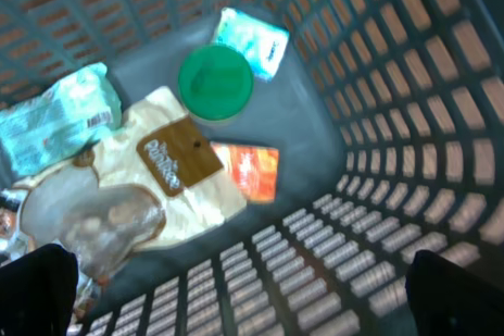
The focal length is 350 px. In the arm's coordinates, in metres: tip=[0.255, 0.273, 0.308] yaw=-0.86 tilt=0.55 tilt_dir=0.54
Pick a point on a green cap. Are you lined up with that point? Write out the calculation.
Green cap: pixel (216, 75)
Spot straight below the gripper: (208, 198)
Error right in the picture ≈ 0.003 m
Error up in the picture ≈ 0.109 m
Picture right, in the arm's axes = (cos(yaw), sin(yaw)) = (cos(-0.86), sin(-0.86)) = (0.652, -0.758)
Picture up, in the arm's axes = (-sin(yaw), cos(yaw)) = (0.758, 0.652)
Move = error right × picture right + error up × picture up = 0.003 × (0.652, -0.758) + 0.109 × (0.758, 0.652) = (0.085, 0.069) m
Target = tip + move = (0.255, 0.273) + (0.085, 0.069) = (0.340, 0.342) m
Length of the move = √(0.085² + 0.069²) = 0.109 m
Lined up (within 0.02 m)? 0.109 ≥ 0.02, so no
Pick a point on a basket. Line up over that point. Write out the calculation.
Basket: pixel (416, 111)
Spot straight below the gripper: (208, 198)
Error right in the picture ≈ 0.144 m
Error up in the picture ≈ 0.071 m
Picture right, in the arm's axes = (cos(yaw), sin(yaw)) = (cos(-0.86), sin(-0.86)) = (0.652, -0.758)
Picture up, in the arm's axes = (-sin(yaw), cos(yaw)) = (0.758, 0.652)
Move = error right × picture right + error up × picture up = 0.144 × (0.652, -0.758) + 0.071 × (0.758, 0.652) = (0.148, -0.063) m
Target = tip + move = (0.255, 0.273) + (0.148, -0.063) = (0.403, 0.210) m
Length of the move = √(0.148² + (-0.063)²) = 0.161 m
Lined up already (within 0.02 m)? 0.161 ≥ 0.02, so no
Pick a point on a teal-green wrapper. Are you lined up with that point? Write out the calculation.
Teal-green wrapper: pixel (68, 117)
Spot straight below the gripper: (208, 198)
Error right in the picture ≈ -0.139 m
Error up in the picture ≈ 0.078 m
Picture right, in the arm's axes = (cos(yaw), sin(yaw)) = (cos(-0.86), sin(-0.86)) = (0.652, -0.758)
Picture up, in the arm's axes = (-sin(yaw), cos(yaw)) = (0.758, 0.652)
Move = error right × picture right + error up × picture up = -0.139 × (0.652, -0.758) + 0.078 × (0.758, 0.652) = (-0.032, 0.156) m
Target = tip + move = (0.255, 0.273) + (-0.032, 0.156) = (0.223, 0.429) m
Length of the move = √((-0.032)² + 0.156²) = 0.159 m
Lined up (within 0.02 m)? 0.159 ≥ 0.02, so no
